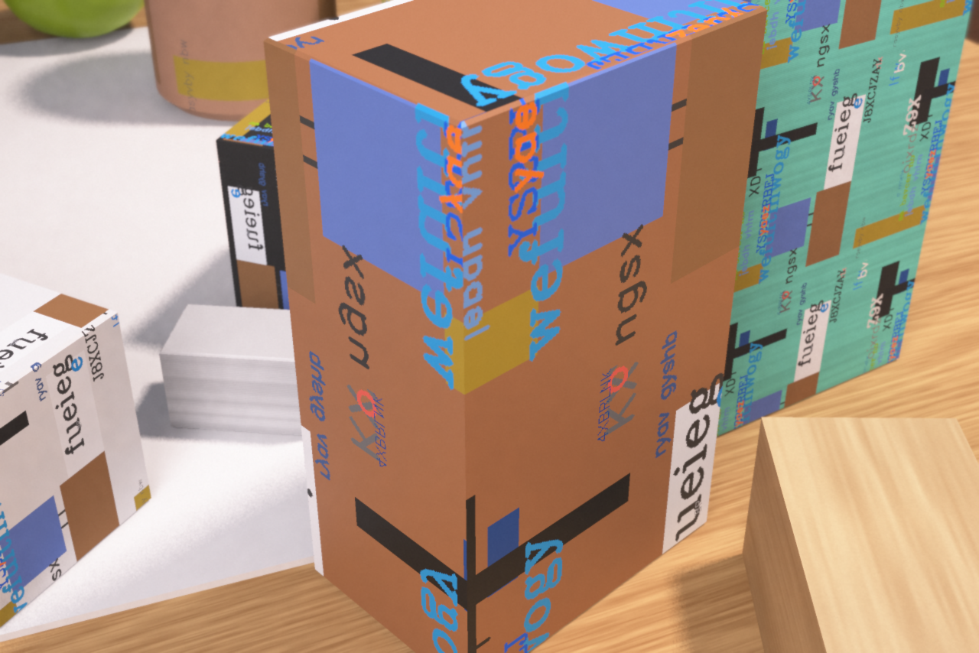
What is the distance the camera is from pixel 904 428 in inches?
12.97

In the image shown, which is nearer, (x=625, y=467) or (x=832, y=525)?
(x=832, y=525)

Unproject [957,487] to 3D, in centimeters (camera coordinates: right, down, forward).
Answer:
(11.2, 3.8, 31.0)

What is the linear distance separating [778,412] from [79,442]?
0.21m

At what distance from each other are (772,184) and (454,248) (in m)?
0.14

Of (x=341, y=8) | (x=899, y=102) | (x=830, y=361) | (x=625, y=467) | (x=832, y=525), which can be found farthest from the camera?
(x=341, y=8)

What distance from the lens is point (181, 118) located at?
23.67 inches

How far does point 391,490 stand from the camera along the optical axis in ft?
1.00

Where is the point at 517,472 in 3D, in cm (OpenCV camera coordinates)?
(0.6, 3.3, 29.1)

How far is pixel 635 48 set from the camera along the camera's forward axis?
266mm

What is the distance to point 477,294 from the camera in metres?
0.26

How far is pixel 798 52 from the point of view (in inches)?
13.46

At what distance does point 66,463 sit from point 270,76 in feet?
0.41

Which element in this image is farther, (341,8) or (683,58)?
(341,8)

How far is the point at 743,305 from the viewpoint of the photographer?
379 millimetres

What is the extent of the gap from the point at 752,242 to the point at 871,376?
0.299 ft

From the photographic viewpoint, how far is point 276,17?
57.2 centimetres
